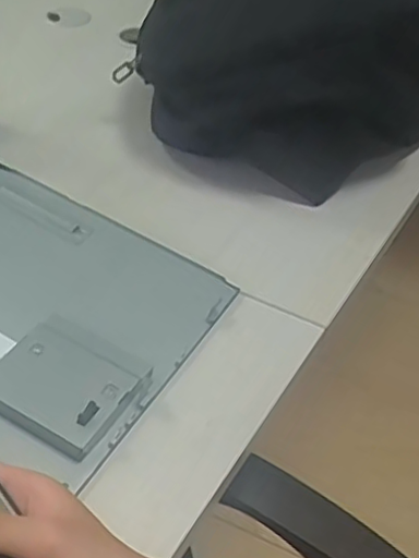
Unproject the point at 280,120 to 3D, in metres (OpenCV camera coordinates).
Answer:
(0.066, -0.148, 0.712)

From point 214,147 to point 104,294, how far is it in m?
0.254

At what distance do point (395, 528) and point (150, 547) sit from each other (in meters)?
1.089

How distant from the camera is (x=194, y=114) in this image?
0.725 meters

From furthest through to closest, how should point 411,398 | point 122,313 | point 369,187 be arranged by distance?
point 411,398 > point 369,187 > point 122,313

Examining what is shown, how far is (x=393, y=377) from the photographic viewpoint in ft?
5.287

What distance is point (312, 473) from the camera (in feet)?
4.616

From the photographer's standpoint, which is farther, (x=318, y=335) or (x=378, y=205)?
(x=378, y=205)

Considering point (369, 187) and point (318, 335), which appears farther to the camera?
point (369, 187)

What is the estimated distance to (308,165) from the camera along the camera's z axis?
74.0cm

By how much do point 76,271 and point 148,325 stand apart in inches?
3.05

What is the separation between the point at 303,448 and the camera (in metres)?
1.421

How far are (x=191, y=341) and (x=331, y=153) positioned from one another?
0.296 m

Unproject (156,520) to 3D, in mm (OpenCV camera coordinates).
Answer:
(-33, 155, 428)

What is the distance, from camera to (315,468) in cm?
140.8

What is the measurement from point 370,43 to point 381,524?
3.257ft

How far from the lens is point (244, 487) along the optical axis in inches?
22.36

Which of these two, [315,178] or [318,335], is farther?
[315,178]

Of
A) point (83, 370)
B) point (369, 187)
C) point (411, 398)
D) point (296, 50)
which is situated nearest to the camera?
point (83, 370)

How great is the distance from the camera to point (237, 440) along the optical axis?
48.9 cm

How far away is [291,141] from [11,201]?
0.280m

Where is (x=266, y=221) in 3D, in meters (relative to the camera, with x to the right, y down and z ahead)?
(0.053, -0.052, 0.698)

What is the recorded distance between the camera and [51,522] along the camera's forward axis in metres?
0.331
